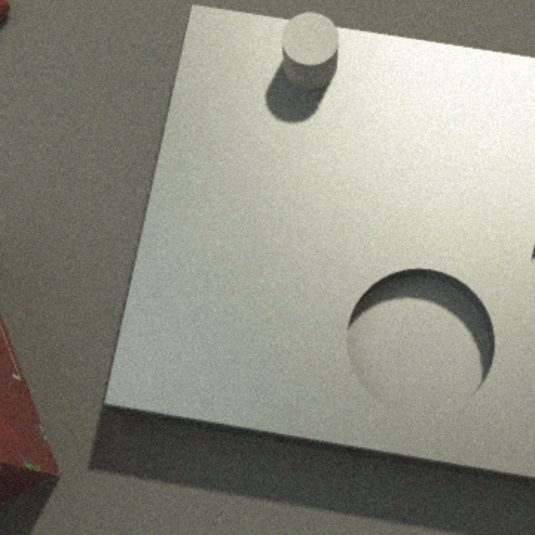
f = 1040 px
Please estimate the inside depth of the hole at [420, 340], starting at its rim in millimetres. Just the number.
8
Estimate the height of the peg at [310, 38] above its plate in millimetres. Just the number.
15
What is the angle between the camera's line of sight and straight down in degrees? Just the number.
15
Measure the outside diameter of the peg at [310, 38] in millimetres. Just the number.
14
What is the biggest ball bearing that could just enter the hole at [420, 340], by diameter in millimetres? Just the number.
37
